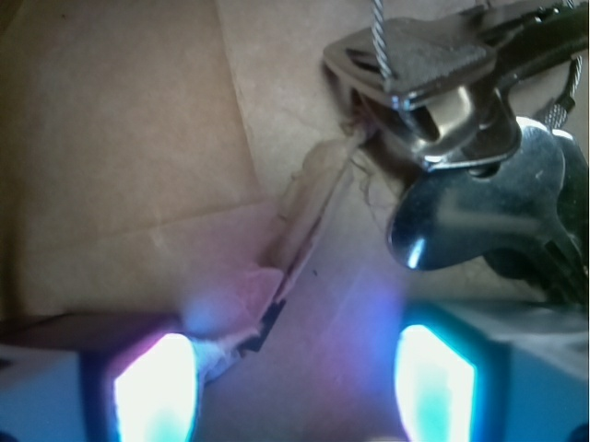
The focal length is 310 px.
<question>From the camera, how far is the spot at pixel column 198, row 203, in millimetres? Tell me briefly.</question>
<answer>The range from the camera to the spot at pixel column 198, row 203 is 61 millimetres.</answer>
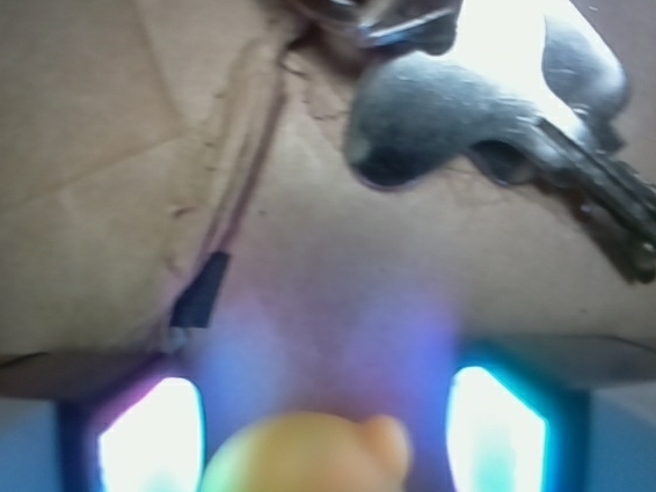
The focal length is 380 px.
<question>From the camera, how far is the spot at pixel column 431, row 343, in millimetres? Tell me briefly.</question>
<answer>The range from the camera to the spot at pixel column 431, row 343 is 63 millimetres.</answer>
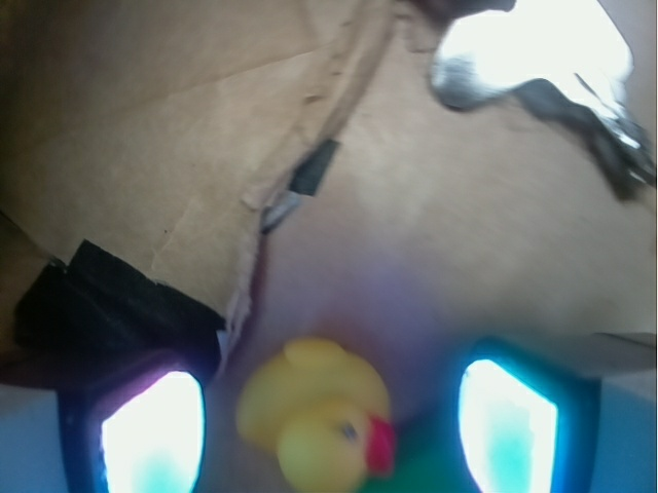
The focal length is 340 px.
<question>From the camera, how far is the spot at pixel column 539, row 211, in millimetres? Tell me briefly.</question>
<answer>The range from the camera to the spot at pixel column 539, row 211 is 74 millimetres.</answer>
